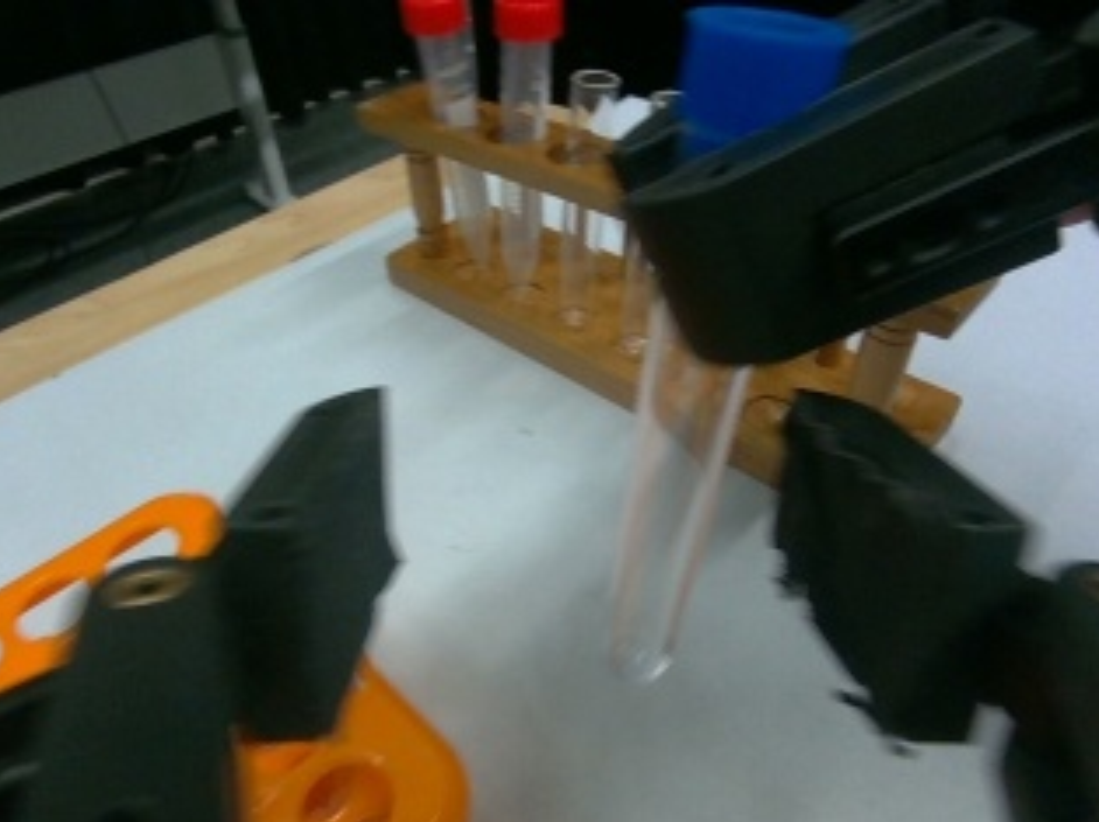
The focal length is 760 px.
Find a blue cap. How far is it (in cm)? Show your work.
Location: (764, 57)
Edges: (680, 82), (834, 82)
Apparent size = 834 - 680 = 154 px
Physical size ~ 1.7 cm
Depth = focal length * physical size / apparent size = 760 * 1.7 / 154 = 8.4 cm
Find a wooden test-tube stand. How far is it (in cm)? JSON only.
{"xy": [435, 271], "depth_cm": 34.7}
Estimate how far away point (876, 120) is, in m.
0.070
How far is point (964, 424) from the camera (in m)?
0.274
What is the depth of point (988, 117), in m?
0.070
